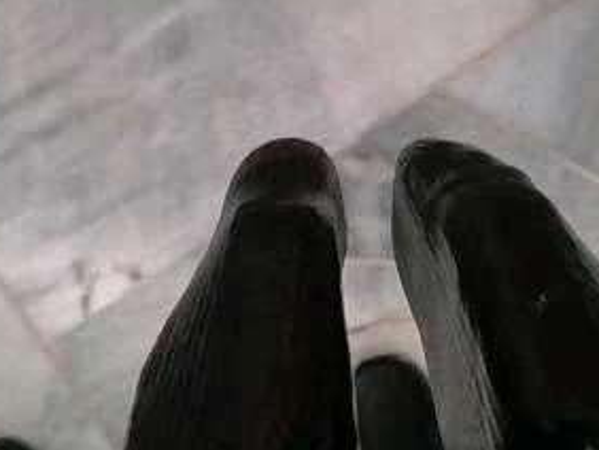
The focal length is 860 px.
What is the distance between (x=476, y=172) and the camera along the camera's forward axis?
84 mm

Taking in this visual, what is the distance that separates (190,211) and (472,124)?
23.7cm

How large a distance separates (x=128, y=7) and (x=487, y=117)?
31.4 centimetres

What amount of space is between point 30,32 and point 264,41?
0.212 metres

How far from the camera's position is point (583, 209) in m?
0.655

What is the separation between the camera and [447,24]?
668mm

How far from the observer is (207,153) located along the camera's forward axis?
27.62 inches

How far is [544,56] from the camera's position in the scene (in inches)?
25.84

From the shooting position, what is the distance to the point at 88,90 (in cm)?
72.1

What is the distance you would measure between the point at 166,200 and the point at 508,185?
0.639m

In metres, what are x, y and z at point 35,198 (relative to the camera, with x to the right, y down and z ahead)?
(-0.224, -0.023, 0.729)

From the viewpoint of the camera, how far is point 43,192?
0.727 meters

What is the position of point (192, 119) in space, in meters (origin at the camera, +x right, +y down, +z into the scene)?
(-0.088, -0.087, 0.704)

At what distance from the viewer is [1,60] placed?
2.418 ft

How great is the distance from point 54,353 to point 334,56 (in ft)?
1.105

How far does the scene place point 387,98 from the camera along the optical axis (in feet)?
2.217

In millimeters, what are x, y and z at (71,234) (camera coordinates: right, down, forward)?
(-191, 8, 723)
